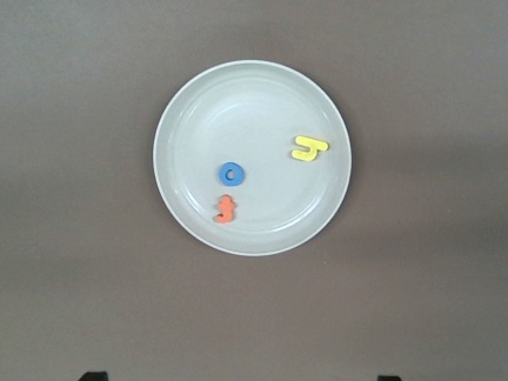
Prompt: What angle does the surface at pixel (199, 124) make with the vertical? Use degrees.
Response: 77°.

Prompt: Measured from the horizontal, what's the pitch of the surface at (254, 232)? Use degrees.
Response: 18°.

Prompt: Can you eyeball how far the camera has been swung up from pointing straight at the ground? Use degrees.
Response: 15°.

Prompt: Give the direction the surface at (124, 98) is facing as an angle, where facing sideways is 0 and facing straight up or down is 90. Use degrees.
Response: 90°.

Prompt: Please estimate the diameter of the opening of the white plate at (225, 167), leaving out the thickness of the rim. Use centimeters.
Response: 19 cm.

